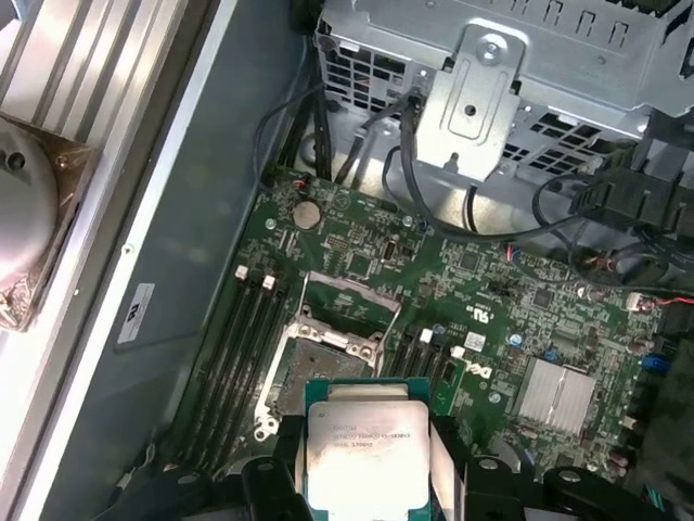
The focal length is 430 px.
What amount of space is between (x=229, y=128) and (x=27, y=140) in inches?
8.07

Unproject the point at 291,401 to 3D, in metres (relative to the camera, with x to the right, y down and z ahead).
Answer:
(-0.038, 0.096, 0.306)

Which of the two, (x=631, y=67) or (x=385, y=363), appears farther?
(x=385, y=363)

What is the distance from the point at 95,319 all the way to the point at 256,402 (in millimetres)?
165

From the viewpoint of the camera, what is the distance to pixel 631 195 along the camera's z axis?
237 millimetres

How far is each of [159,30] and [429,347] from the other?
0.33 meters

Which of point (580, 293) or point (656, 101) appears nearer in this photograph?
point (656, 101)

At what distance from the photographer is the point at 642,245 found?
0.946 feet

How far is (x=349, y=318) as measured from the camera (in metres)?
0.31

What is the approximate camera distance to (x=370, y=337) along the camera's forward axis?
309mm

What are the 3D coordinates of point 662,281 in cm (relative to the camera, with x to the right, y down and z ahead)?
(22.9, 1.2, 30.7)

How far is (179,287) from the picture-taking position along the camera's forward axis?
24.6 cm

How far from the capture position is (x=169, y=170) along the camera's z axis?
170 millimetres

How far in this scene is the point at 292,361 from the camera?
0.31m

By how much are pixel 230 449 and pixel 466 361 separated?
0.594 ft

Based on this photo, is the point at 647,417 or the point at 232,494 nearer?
the point at 232,494

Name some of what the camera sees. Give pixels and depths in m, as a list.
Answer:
- cpu (368, 445): 0.152 m
- cover (345, 291): 0.313 m

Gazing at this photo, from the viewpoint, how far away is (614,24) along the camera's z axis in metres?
0.24
